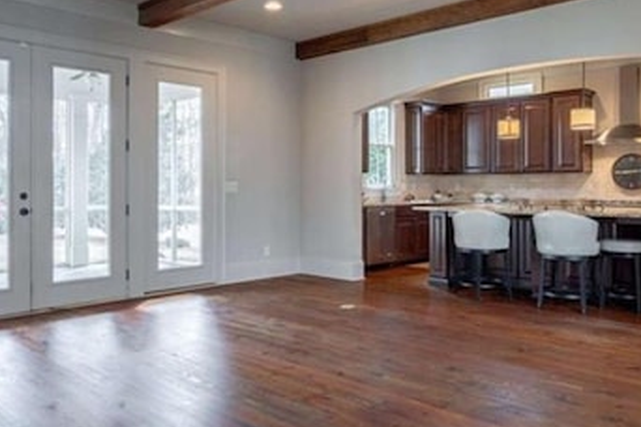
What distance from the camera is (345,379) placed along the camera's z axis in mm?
3635

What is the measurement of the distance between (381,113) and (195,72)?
3657 mm

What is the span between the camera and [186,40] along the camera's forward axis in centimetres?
643

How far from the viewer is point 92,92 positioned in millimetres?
5741

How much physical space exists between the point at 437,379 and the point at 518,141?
6.22 meters

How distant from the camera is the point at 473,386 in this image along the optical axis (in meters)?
3.50

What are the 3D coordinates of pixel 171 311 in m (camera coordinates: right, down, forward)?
(-1.38, 0.90, 5.49)

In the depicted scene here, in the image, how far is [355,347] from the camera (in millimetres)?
4324

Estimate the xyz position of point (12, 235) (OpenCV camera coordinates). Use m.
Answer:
(-2.75, 0.18, 5.24)

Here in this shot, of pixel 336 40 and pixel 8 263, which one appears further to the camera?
pixel 336 40

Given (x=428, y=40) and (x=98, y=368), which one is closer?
(x=98, y=368)

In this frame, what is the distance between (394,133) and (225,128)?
3.54 m

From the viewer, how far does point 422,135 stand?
31.2 feet

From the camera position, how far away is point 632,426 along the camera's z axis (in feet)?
9.70

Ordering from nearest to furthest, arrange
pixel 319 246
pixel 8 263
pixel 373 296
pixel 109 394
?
pixel 109 394 < pixel 8 263 < pixel 373 296 < pixel 319 246

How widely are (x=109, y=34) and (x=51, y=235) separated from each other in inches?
81.1

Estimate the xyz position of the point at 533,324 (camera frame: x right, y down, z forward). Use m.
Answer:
(1.79, 0.93, 5.03)

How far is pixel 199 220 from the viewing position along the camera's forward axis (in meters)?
6.65

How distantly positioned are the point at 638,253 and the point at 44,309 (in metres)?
5.49

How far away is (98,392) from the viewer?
11.1 ft

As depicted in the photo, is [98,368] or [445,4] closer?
[98,368]

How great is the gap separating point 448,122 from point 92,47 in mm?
6016

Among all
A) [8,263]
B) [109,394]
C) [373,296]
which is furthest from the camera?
[373,296]
